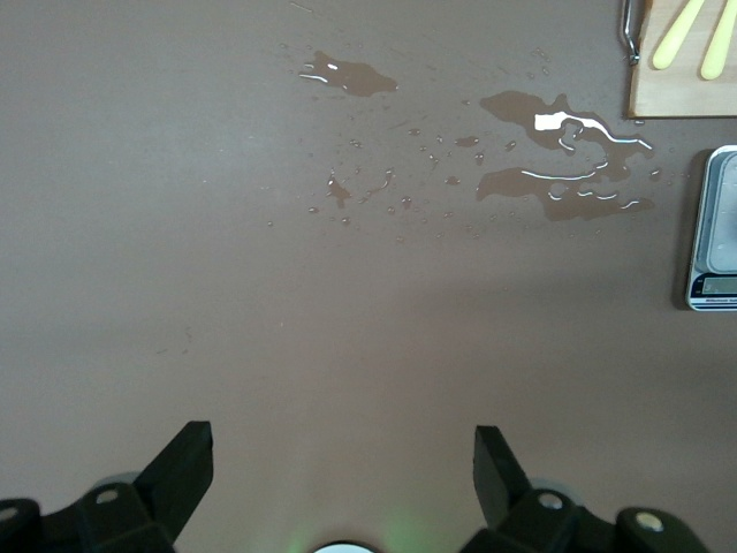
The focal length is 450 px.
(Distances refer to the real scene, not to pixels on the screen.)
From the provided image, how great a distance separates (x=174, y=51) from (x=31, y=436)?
565 mm

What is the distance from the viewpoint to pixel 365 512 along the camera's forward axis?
66.2 cm

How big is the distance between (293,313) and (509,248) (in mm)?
294

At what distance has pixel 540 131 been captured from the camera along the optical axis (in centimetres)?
53.7

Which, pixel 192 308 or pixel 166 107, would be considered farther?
pixel 192 308

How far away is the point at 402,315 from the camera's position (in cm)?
59.2

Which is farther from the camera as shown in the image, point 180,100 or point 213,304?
point 213,304

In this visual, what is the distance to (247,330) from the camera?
23.52 inches

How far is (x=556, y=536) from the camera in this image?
0.100 metres

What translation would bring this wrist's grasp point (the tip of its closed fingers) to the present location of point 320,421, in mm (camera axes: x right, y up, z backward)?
(-62, -134, -464)

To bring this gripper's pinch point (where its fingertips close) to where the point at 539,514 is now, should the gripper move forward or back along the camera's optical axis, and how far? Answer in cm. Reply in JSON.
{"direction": "back", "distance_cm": 6.3}

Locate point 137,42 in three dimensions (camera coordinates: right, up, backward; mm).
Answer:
(-273, 278, -514)

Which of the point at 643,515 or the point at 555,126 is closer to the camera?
the point at 643,515

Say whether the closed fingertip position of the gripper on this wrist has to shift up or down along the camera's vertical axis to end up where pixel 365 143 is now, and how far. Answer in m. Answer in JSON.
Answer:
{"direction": "up", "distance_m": 0.230}

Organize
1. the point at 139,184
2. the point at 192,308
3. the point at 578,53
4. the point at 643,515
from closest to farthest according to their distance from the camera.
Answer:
the point at 643,515 → the point at 578,53 → the point at 139,184 → the point at 192,308

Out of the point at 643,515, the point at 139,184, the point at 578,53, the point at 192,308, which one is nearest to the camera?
the point at 643,515

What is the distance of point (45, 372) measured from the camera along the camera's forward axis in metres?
0.611

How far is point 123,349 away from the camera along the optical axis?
604 mm

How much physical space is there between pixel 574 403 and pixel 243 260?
1.613 feet

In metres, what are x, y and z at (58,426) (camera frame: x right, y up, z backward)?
(-0.447, -0.207, -0.630)

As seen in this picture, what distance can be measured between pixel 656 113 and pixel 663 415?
0.407m

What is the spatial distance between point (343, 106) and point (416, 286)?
23.9cm

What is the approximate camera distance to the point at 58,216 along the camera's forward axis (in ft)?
1.840

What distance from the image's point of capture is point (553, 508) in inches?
3.98

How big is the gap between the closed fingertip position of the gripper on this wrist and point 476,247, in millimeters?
444

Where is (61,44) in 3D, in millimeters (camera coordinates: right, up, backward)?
(-361, 275, -515)

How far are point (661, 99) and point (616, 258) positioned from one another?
0.630 feet
